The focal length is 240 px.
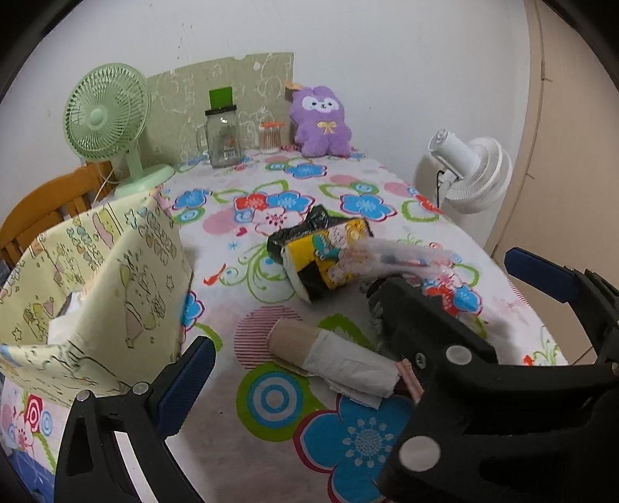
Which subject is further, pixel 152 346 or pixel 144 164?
pixel 144 164

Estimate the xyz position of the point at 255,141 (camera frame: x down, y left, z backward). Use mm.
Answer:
(-353, 153, -568)

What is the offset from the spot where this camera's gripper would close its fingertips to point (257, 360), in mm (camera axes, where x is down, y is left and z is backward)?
(29, 38, -27)

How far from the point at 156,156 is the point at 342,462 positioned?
74.4cm

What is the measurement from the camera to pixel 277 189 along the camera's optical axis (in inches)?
14.26

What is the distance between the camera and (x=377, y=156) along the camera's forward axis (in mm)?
682

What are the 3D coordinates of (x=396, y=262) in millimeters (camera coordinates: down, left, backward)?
(-6, -66, -176)

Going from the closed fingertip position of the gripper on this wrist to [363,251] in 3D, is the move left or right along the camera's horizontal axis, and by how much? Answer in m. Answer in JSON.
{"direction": "right", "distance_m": 0.039}

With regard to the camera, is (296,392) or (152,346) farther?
(296,392)

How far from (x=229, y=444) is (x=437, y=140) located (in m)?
0.788

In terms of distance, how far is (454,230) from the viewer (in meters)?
0.284

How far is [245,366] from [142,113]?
1.584 feet

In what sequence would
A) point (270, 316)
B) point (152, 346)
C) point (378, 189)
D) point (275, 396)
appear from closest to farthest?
1. point (152, 346)
2. point (275, 396)
3. point (270, 316)
4. point (378, 189)

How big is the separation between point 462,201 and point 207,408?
0.752 meters

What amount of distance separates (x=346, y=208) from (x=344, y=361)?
0.735 feet

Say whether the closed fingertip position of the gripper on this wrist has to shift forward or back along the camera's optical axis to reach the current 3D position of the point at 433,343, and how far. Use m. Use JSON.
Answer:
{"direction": "back", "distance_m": 0.071}

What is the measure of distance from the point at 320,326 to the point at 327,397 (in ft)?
0.188

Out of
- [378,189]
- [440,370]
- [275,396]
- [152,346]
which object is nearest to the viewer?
[440,370]

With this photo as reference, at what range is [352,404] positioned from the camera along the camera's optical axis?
134mm

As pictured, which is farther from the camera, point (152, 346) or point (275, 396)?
point (275, 396)

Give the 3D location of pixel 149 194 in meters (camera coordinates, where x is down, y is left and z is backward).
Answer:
(-0.061, 0.129, -0.150)

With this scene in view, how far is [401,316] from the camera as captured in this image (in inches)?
3.10

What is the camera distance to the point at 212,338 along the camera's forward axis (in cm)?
16.9

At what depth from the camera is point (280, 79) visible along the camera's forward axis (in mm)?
467

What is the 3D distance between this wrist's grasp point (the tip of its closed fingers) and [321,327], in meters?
0.049

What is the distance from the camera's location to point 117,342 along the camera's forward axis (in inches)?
3.28

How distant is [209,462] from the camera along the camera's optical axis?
0.329ft
